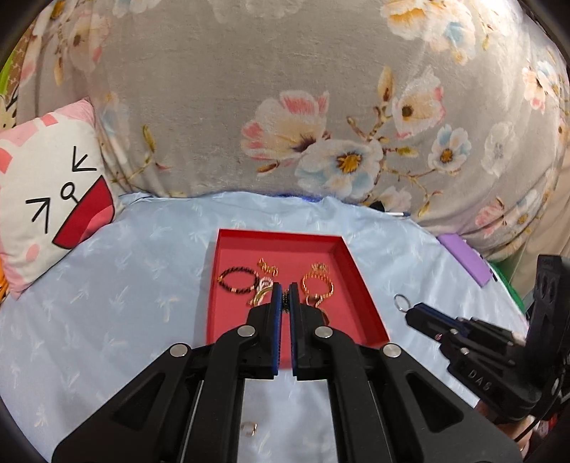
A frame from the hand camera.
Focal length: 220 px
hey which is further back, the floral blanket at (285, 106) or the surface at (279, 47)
the floral blanket at (285, 106)
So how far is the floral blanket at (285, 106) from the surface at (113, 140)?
0.420 m
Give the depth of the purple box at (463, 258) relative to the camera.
0.552 m
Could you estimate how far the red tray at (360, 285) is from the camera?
0.351 m
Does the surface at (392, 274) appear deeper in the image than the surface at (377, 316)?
yes
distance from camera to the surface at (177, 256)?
0.365 m
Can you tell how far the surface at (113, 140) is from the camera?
0.379 m
